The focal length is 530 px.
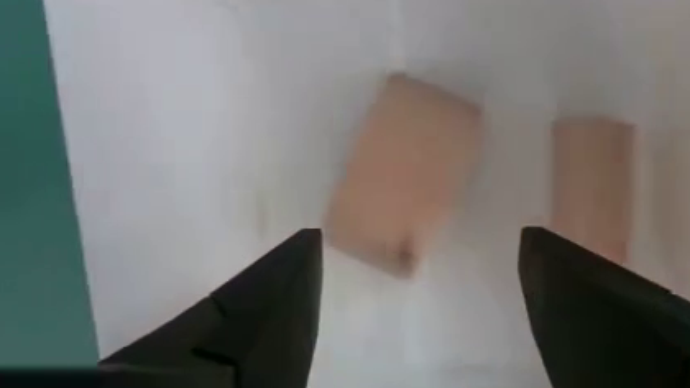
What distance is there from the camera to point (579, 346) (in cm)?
8.2

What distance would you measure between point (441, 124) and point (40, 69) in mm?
146

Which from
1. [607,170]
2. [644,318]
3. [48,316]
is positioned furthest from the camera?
[48,316]

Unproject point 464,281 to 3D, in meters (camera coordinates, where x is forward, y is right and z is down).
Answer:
(0.172, 0.039, 0.028)

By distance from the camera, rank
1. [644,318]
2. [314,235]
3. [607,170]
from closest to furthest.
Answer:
1. [644,318]
2. [314,235]
3. [607,170]

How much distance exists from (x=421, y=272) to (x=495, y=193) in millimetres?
35

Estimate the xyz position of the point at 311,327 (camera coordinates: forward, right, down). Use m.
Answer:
(0.095, -0.006, 0.023)

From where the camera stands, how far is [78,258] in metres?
0.205

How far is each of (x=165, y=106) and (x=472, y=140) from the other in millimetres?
94

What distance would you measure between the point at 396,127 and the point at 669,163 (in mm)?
86

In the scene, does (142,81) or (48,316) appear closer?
(142,81)

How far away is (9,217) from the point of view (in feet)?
0.682

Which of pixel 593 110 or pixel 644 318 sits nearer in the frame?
pixel 644 318

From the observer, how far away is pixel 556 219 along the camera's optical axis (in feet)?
0.484

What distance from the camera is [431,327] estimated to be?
17.7cm

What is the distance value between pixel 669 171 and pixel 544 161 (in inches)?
1.51

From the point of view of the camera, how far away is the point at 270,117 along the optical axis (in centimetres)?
17.4

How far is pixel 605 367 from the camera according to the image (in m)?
0.075

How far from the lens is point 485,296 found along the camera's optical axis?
0.171 metres

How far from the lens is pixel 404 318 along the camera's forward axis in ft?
0.586

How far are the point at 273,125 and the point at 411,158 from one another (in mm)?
54

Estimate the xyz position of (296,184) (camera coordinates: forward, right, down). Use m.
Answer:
(0.179, -0.016, -0.003)
